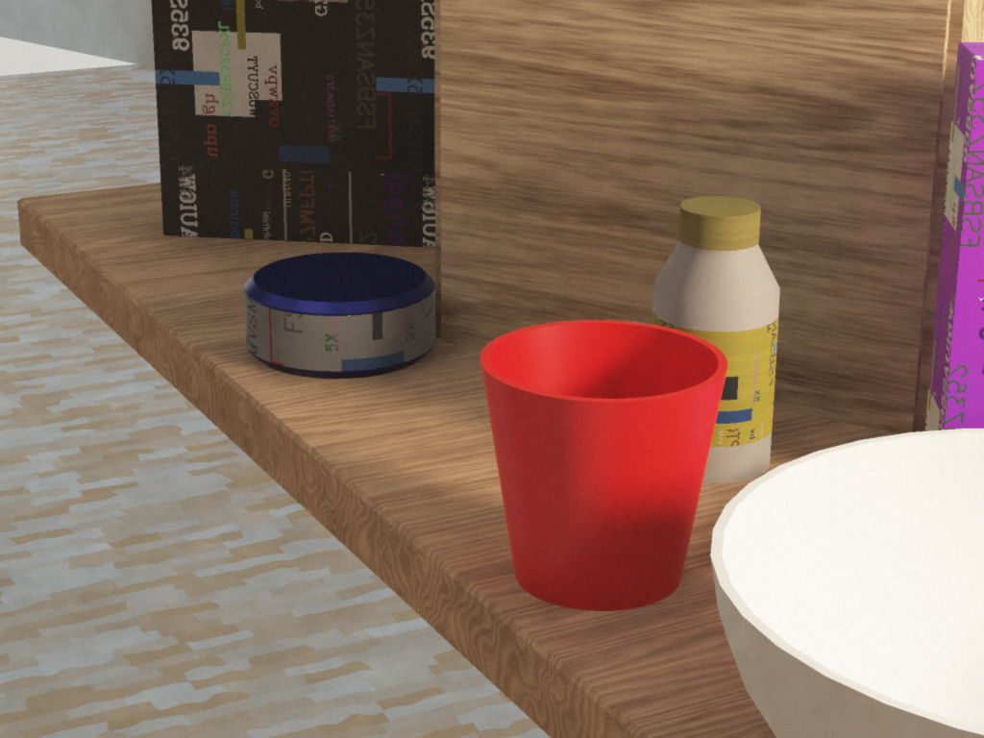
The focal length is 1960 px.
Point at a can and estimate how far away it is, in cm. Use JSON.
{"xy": [340, 314], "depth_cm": 84.0}
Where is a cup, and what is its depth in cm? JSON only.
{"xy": [601, 457], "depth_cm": 61.7}
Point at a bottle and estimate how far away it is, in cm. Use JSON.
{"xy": [731, 315], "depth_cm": 72.4}
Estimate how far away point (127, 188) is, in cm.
116.3
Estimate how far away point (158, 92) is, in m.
1.040
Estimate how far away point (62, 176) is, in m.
4.133
